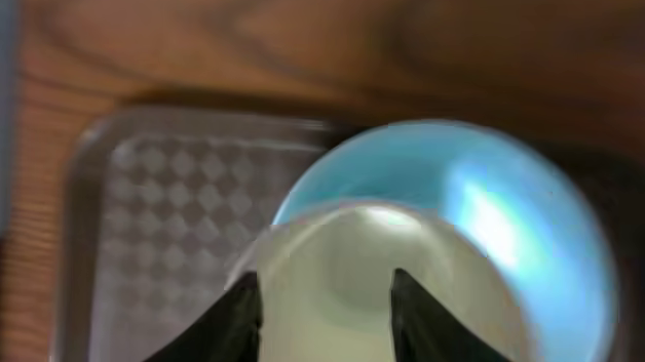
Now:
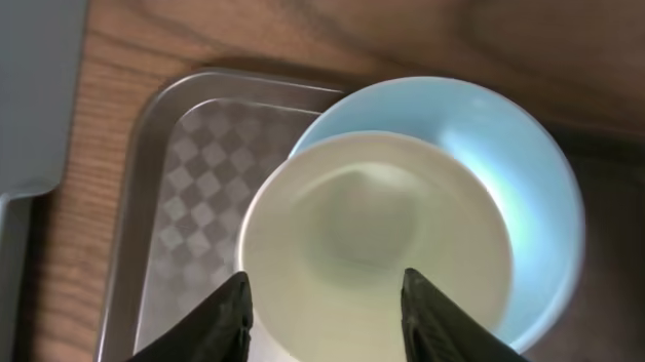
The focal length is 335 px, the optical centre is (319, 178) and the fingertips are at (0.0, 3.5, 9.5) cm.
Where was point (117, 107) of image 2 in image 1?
[55, 148]
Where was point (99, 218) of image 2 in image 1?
[45, 264]
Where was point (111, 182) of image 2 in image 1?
[53, 225]
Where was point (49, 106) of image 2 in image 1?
out of view
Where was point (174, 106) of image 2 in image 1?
[102, 147]
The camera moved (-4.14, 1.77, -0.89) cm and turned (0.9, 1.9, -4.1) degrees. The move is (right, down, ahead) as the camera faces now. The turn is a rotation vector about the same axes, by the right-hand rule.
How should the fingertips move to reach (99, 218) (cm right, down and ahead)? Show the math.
In image 1: (45, 264)
Lens distortion: small
With the camera's turn undone = (45, 264) rotated by (-0.9, -1.9, 4.1) degrees = (19, 251)
Disparity in x = 19 - 99 = -80 px
Pixels from centre = 19 - 319 = -300 px
Depth = (focal length * move right - pixels from centre * move ahead) / disparity = (335 * (-4.14) - (-300) * (-0.89)) / (-80) = (-1386.9 - 267) / (-80) = -1653.9 / (-80) = 20.7 cm
Right of the camera ~ -13.8 cm
Down from the camera ~ 2.6 cm
From the fingertips = (right, down, depth) - fingertips = (-13.8, 2.6, 20.7) - (0.0, 3.5, 9.5) = (-13.8, -0.9, 11.2) cm
Between the fingers? no
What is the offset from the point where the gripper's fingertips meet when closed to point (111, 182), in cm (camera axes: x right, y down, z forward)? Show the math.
In image 1: (53, 225)
Lens distortion: small
With the camera's turn undone = (53, 225) rotated by (-0.9, -1.9, 4.1) degrees = (31, 212)
Disparity in x = 31 - 111 = -80 px
Pixels from centre = 31 - 319 = -288 px
Depth = (focal length * move right - pixels from centre * move ahead) / disparity = (335 * (-4.14) - (-288) * (-0.89)) / (-80) = (-1386.9 - 256.32) / (-80) = -1643.22 / (-80) = 20.5 cm
Right of the camera ~ -12.9 cm
Down from the camera ~ 0.2 cm
From the fingertips = (right, down, depth) - fingertips = (-12.9, 0.2, 20.5) - (0.0, 3.5, 9.5) = (-12.9, -3.3, 11.0) cm
Between the fingers? no
